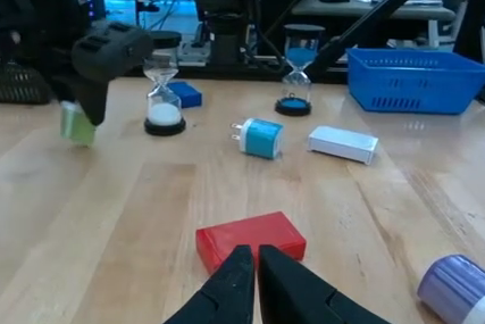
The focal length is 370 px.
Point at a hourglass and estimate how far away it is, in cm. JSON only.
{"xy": [301, 33], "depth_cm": 40.8}
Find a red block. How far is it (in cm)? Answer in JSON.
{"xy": [268, 229], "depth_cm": 23.5}
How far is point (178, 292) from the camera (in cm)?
21.0
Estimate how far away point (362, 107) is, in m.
0.476
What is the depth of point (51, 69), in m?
0.292
